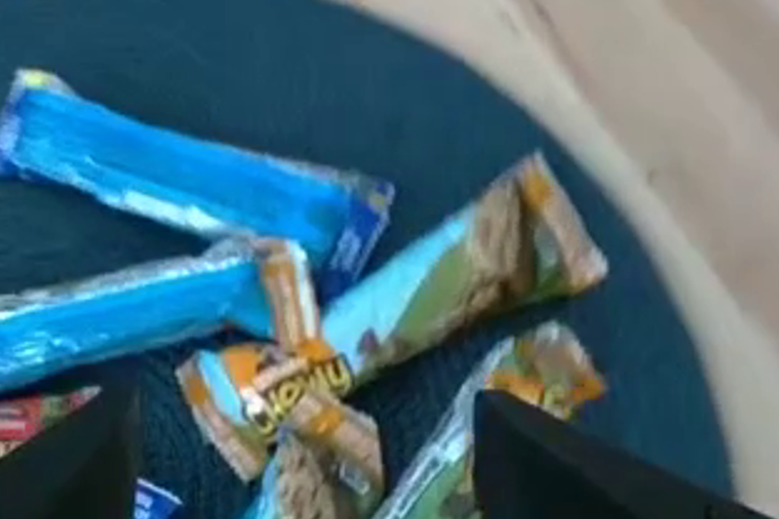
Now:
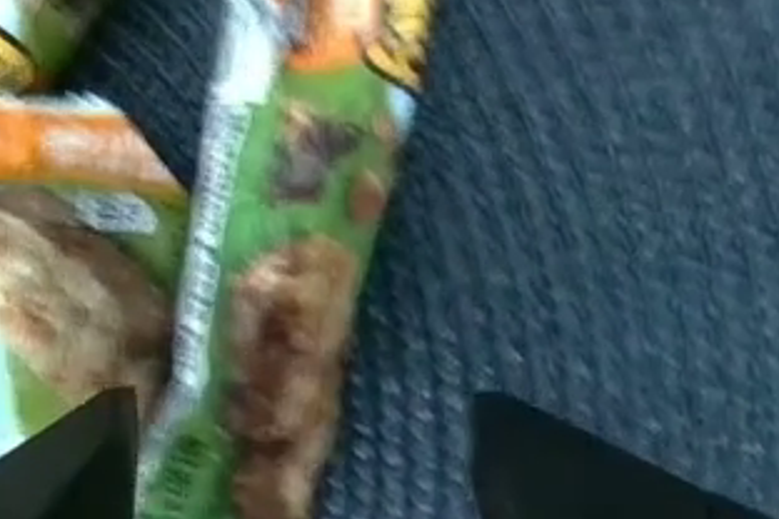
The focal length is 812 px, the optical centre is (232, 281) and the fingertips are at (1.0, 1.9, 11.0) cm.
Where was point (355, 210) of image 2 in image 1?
out of view
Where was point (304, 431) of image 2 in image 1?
out of view
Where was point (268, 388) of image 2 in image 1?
out of view
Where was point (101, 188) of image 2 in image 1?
[351, 459]
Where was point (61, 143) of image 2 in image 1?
[345, 431]
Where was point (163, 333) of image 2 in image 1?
out of view
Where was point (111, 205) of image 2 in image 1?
[352, 471]
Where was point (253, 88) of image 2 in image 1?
[452, 455]
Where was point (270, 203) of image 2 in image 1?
[439, 513]
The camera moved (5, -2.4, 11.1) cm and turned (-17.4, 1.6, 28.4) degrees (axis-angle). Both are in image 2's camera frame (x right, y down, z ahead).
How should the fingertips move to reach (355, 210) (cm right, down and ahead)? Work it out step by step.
In image 1: out of view, so can't triangulate
Depth ≈ 10.9 cm
Right of the camera = (x - centre x) * depth / focal length = (355 - 232) * 10.9 / 812 = 1.7 cm
Down from the camera = (y - centre y) * depth / focal length = (210 - 281) * 10.9 / 812 = -1.0 cm
From the fingertips = (right, down, depth) - fingertips = (1.7, -1.0, 10.9) - (1.0, 1.9, 11.0) = (0.7, -2.9, -0.1) cm
Between the fingers? no
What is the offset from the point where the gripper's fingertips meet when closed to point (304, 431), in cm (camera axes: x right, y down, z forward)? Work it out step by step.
In image 1: out of view, so can't triangulate
Depth ≈ 11.4 cm
Right of the camera = (x - centre x) * depth / focal length = (304 - 232) * 11.4 / 812 = 1.0 cm
Down from the camera = (y - centre y) * depth / focal length = (431 - 281) * 11.4 / 812 = 2.1 cm
From the fingertips = (right, down, depth) - fingertips = (1.0, 2.1, 11.4) - (1.0, 1.9, 11.0) = (0.0, 0.2, 0.4) cm
Between the fingers? yes
